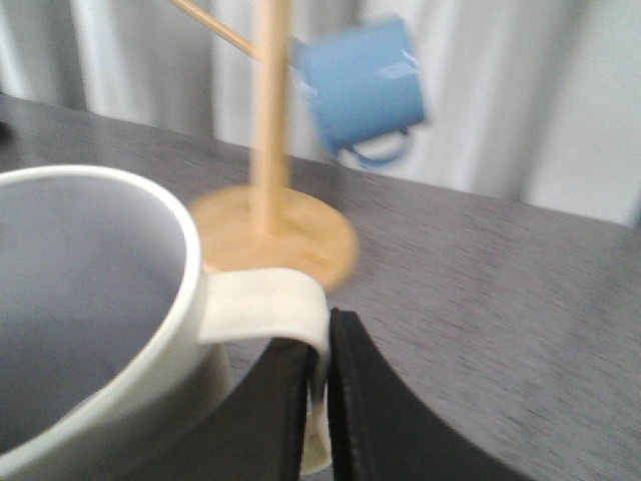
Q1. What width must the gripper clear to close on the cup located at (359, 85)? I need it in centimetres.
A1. Approx. 6.4 cm

